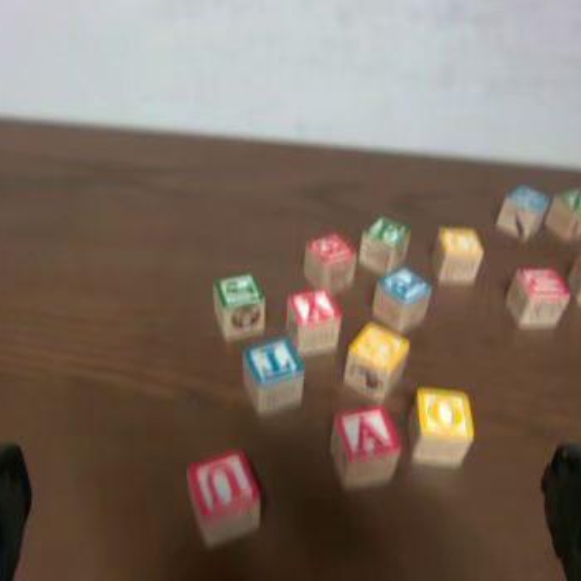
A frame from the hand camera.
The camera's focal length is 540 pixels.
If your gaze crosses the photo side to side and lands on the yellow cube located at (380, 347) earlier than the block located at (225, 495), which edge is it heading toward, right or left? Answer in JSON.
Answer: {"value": "left"}
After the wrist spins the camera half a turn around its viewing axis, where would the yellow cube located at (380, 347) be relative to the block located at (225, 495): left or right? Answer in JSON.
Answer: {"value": "left"}
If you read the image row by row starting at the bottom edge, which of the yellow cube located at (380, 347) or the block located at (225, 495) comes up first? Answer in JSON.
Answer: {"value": "the block"}
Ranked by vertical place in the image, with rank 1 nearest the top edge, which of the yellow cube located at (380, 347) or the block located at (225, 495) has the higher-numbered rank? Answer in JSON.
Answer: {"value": "the block"}
